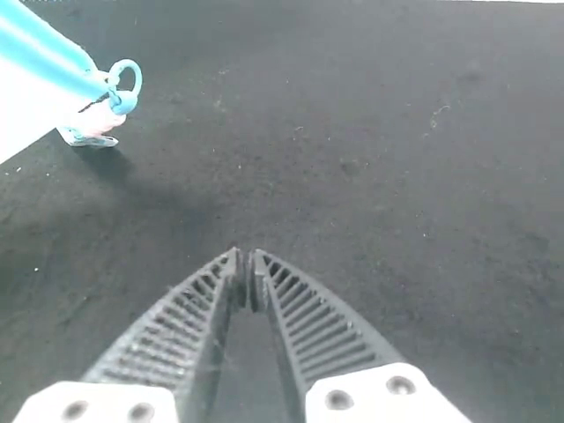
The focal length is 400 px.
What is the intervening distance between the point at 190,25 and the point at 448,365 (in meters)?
0.33

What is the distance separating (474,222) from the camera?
0.25 meters

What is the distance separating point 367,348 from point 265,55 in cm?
29.7

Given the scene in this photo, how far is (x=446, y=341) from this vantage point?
206 mm

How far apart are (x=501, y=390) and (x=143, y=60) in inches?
13.23

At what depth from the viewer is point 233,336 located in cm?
20.3

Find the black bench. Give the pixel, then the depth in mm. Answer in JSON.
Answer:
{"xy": [396, 132], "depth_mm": 289}

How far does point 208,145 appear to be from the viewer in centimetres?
28.2

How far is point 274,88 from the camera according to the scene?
0.32 meters

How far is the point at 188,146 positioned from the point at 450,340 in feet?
0.67

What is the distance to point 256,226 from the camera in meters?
0.24

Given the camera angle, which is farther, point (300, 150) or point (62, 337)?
point (300, 150)

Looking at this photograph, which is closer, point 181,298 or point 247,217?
point 181,298

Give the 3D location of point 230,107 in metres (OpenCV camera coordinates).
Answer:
(-0.035, -0.075, 0.303)

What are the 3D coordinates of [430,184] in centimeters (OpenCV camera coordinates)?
(10.1, -1.4, 26.3)

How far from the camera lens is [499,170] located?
0.884 ft

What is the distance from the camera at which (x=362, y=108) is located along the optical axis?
0.994 feet
